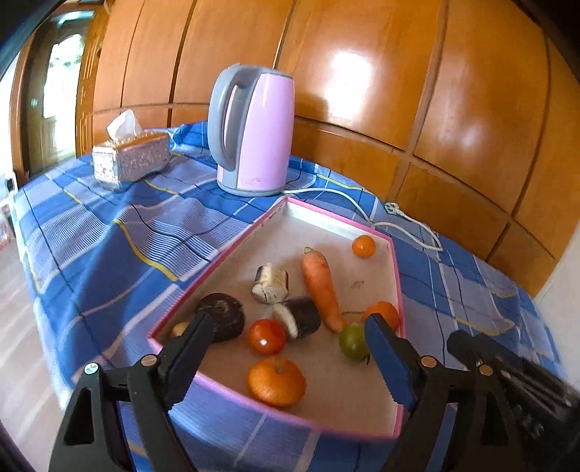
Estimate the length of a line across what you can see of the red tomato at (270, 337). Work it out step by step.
Actual size ~ 2.9 cm
Opposite edges: (247, 337), (286, 337)
Size in pixels = 286 - 247 = 39 px
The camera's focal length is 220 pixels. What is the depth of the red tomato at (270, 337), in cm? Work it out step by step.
Distance from the camera = focal length * actual size / size in pixels = 220 * 2.9 / 39 = 16.4 cm
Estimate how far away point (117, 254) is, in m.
0.197
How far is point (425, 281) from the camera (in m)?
0.316
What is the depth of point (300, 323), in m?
0.165
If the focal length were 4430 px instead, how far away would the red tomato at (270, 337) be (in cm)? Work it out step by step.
Distance from the camera = focal length * actual size / size in pixels = 4430 * 2.9 / 39 = 329.4 cm
